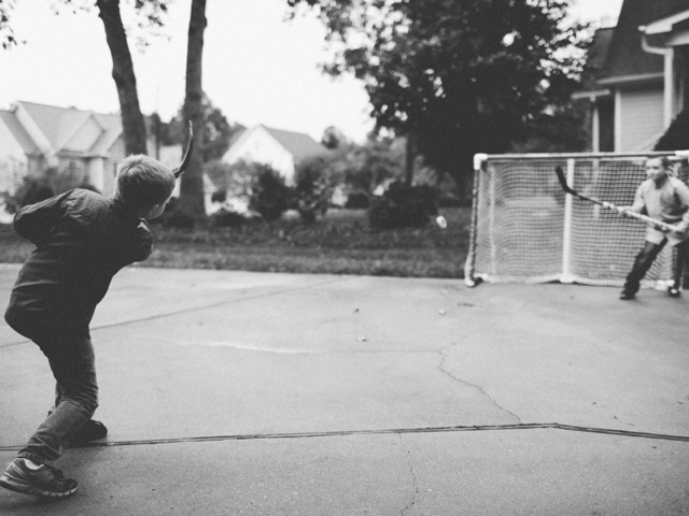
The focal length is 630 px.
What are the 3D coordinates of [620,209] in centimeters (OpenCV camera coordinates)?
(328, -58, 745)

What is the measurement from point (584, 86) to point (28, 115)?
3327cm

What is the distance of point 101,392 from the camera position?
13.4ft

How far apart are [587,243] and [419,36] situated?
881 cm

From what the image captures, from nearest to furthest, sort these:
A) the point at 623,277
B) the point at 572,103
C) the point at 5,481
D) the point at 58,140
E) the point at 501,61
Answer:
the point at 5,481 < the point at 623,277 < the point at 501,61 < the point at 572,103 < the point at 58,140

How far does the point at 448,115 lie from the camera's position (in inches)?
722

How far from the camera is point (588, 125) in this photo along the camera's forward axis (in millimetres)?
37358

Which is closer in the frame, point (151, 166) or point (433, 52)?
point (151, 166)

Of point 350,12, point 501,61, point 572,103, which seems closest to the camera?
point 501,61

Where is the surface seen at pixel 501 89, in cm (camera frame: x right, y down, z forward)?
(426, -458, 1706)

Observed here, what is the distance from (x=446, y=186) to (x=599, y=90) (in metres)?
21.2

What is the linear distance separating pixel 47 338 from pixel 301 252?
10.5 m

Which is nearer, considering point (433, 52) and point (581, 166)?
point (581, 166)

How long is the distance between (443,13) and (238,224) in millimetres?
7831

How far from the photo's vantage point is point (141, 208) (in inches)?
115

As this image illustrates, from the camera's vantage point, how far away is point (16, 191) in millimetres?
30332

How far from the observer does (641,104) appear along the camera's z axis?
18.4 meters

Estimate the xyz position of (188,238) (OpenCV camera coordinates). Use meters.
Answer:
(-3.87, -0.50, 15.71)

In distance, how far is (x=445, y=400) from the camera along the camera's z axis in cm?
395

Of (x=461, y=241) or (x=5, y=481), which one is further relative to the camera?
(x=461, y=241)

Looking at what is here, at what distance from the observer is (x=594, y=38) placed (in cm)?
1812

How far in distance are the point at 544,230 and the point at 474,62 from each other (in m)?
7.91

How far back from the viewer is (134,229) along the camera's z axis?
9.61 feet
